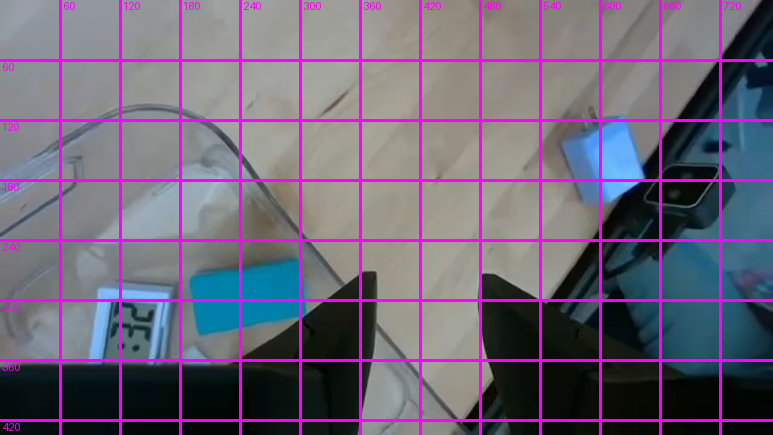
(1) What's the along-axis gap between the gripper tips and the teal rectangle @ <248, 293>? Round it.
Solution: 11 cm ahead.
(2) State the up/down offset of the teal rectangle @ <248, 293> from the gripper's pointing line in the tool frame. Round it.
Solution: 6 cm down in the tool frame.
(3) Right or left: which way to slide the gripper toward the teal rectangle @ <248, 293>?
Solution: Left, I think.
